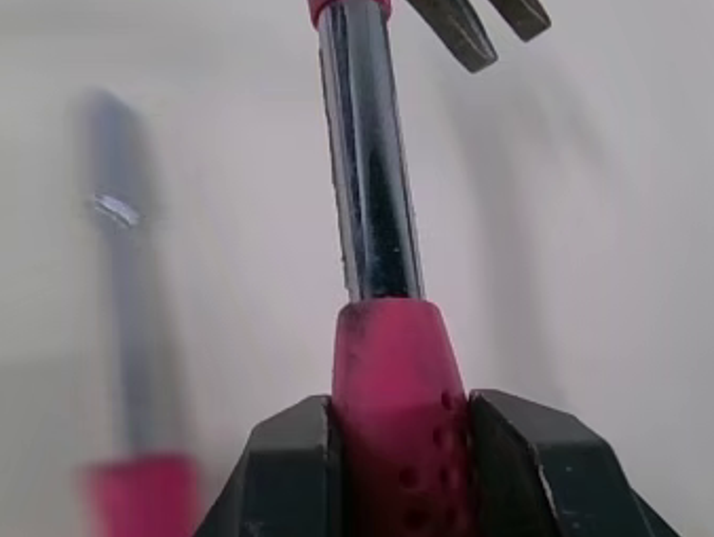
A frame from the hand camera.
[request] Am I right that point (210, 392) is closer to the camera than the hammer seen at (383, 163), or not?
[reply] No
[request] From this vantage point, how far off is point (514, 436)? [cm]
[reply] 7.8 centimeters
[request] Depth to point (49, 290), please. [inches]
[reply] 5.8 inches
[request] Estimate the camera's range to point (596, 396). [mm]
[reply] 146 millimeters
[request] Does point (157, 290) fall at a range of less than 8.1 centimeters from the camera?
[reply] No
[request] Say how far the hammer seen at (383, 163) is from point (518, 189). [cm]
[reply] 7.5 centimeters
